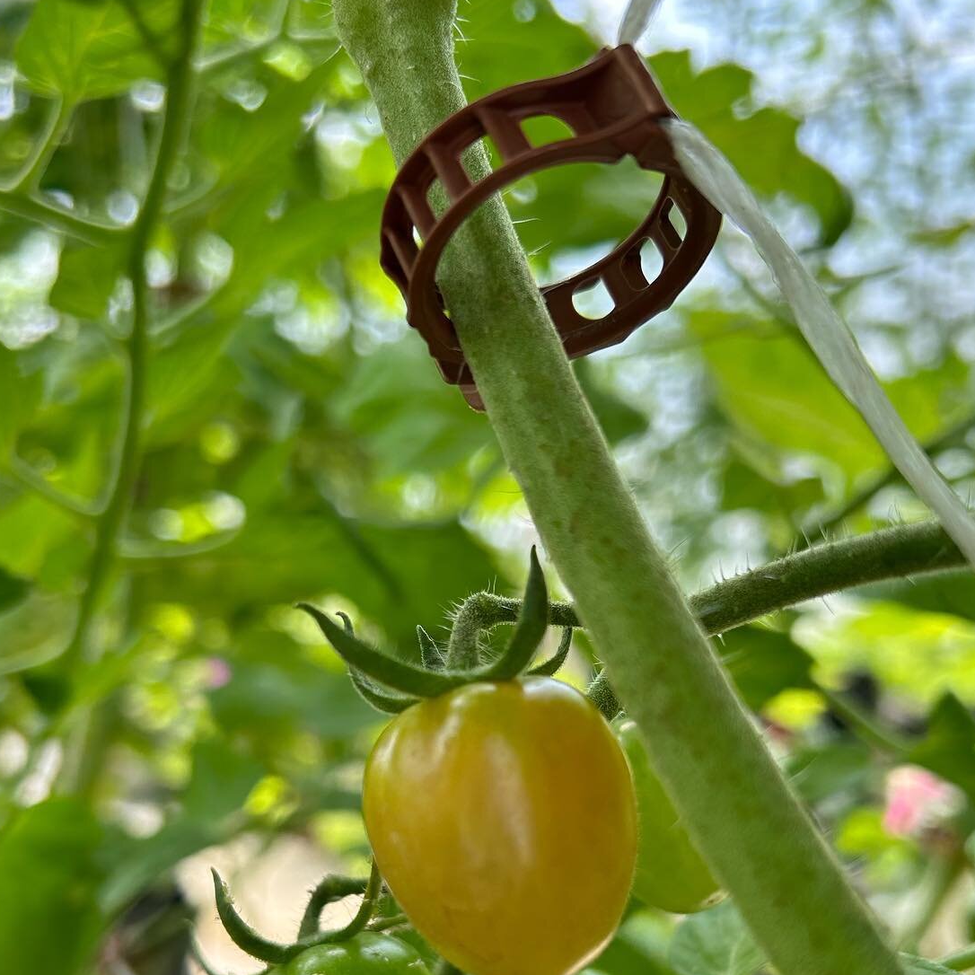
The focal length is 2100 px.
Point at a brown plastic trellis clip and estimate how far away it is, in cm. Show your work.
Pixel: (598, 135)
Edge pixels: (384, 267), (672, 151)
Size in the image = √((672 - 384)² + (267 - 151)²) = 310 px
Real size ≈ 2.5 cm
Depth = focal length × real size / size in the image = 2100 × 2.5 / 310 = 16.9 cm
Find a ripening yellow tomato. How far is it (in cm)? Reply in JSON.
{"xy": [505, 827], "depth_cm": 17.3}
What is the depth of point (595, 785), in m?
0.18
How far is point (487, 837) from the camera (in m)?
0.17
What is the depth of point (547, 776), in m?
0.17
